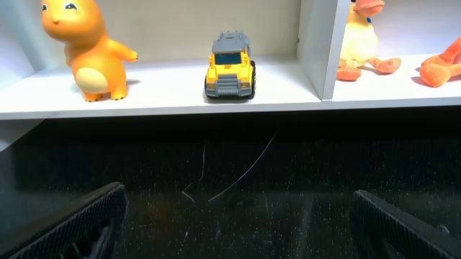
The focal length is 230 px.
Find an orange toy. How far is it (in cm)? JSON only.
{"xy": [441, 67], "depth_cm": 27.3}
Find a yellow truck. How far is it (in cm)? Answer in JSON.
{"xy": [231, 73], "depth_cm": 26.9}
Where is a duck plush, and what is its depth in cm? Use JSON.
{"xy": [359, 47], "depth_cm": 31.7}
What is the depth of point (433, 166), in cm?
30.4
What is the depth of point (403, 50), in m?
0.401
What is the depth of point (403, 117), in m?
0.404
